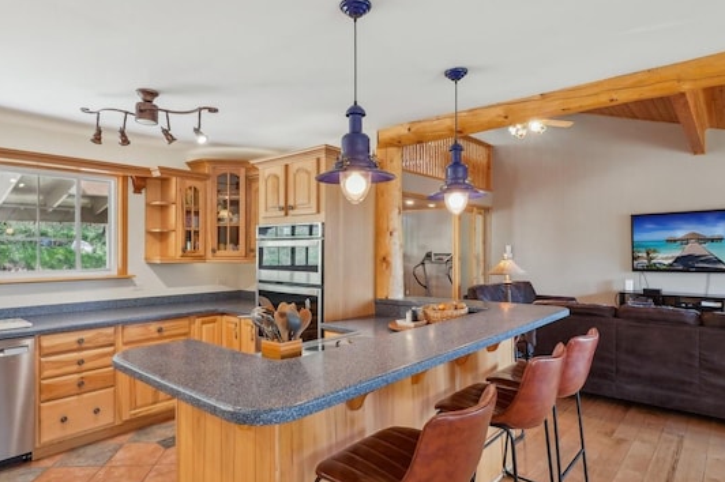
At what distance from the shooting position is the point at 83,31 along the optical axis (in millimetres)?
2115

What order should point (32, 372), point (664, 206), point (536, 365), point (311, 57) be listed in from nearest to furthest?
point (536, 365), point (311, 57), point (32, 372), point (664, 206)

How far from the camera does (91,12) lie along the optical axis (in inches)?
76.4

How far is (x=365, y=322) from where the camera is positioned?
3.38 m

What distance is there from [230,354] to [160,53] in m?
1.67

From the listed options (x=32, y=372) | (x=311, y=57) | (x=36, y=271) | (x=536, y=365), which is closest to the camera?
(x=536, y=365)

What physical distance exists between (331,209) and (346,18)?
5.07ft

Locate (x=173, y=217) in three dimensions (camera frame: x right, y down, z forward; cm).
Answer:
(-184, -23, 430)

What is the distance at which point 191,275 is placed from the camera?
15.3 ft

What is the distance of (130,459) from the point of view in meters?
3.10

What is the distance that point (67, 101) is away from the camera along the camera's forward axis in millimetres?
3071

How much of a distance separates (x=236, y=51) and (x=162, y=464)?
272cm

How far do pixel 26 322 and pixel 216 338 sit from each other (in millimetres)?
1492

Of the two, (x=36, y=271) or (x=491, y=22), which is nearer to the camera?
(x=491, y=22)

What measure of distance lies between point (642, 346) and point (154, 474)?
4054 millimetres

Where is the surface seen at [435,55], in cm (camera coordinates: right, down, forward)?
(40, -102, 246)

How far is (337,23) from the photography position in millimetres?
2088

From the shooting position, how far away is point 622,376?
418cm

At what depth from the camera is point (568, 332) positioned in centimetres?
451

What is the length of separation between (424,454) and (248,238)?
140 inches

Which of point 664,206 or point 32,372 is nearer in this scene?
point 32,372

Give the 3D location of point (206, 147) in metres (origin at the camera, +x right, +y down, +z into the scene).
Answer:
(-1.61, -0.97, 4.57)

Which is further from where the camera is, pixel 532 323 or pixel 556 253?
pixel 556 253
